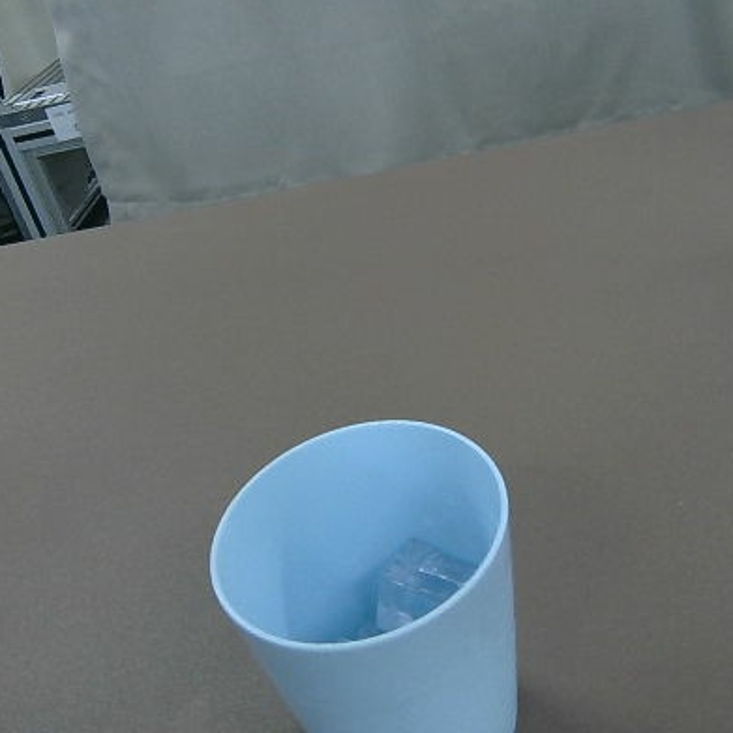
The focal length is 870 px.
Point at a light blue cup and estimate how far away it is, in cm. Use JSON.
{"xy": [310, 531], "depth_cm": 25.5}
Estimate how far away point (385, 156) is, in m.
1.222
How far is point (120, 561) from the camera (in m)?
0.343
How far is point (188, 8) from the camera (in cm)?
113.2
